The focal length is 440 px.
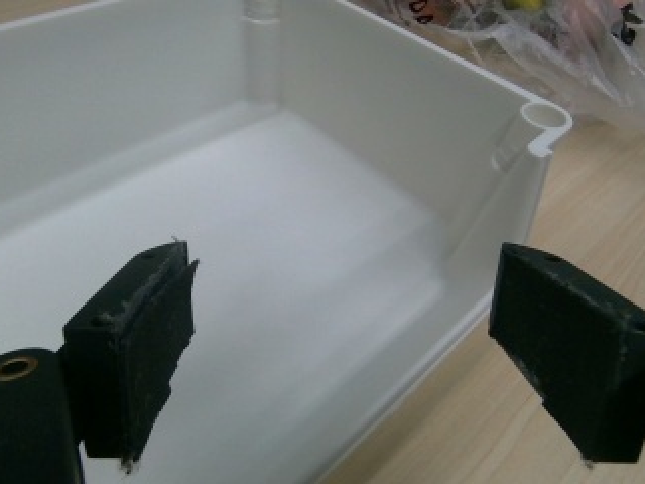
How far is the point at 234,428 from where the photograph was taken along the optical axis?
0.538 ft

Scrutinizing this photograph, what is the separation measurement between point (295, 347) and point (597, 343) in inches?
5.14

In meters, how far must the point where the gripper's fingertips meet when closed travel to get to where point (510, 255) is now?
0.041

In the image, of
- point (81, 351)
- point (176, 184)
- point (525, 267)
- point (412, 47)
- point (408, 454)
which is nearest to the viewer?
point (81, 351)

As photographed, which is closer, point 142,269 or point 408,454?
point 142,269

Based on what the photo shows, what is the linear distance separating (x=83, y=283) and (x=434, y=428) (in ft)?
0.542

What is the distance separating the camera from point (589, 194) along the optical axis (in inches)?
10.38

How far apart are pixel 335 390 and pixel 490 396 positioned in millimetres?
64

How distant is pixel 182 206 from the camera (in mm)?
231

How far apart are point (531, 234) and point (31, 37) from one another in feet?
0.857

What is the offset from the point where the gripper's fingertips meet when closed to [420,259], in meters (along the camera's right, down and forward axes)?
(0.044, 0.001, 0.107)

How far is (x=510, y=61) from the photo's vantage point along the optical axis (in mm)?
276

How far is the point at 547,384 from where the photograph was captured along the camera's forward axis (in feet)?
0.274

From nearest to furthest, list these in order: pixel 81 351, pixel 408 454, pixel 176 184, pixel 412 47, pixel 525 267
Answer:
pixel 81 351 < pixel 525 267 < pixel 408 454 < pixel 412 47 < pixel 176 184

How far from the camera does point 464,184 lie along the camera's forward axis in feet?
0.697

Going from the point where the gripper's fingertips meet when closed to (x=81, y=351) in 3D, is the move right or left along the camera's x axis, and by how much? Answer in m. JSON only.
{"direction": "left", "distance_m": 0.041}

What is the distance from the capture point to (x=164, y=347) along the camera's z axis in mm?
81

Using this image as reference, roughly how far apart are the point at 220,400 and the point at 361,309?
7.3cm

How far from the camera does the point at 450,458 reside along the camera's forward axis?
16.5 cm

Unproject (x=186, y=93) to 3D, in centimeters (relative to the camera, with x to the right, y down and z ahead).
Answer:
(-8.0, -8.7, 25.2)

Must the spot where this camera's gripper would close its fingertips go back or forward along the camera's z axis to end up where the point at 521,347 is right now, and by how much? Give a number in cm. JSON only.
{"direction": "back", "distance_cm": 2.3}

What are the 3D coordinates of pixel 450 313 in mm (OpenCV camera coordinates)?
(55, 31, 189)

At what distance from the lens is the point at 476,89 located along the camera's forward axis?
0.618 ft

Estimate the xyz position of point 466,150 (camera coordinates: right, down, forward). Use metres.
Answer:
(0.066, -0.042, 0.204)

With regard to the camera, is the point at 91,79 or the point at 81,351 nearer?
the point at 81,351

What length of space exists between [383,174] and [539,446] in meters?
0.150

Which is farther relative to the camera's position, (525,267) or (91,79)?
(91,79)
